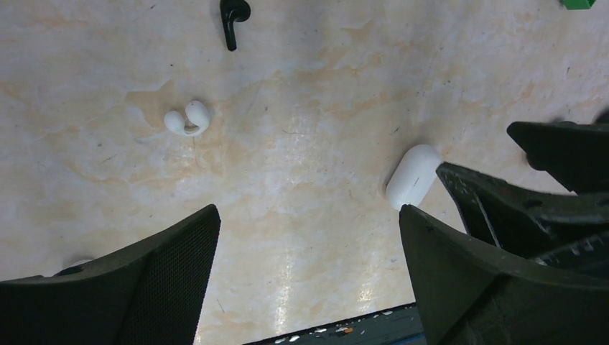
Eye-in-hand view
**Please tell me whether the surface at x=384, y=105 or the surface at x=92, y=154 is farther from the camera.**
the surface at x=384, y=105

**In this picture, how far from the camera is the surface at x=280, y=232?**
28 cm

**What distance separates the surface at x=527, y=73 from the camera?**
31 cm

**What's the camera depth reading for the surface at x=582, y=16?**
31 cm

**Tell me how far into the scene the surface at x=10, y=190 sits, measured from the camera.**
19 cm

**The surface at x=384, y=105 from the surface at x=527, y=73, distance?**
17 cm

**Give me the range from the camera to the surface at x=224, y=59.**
20 cm

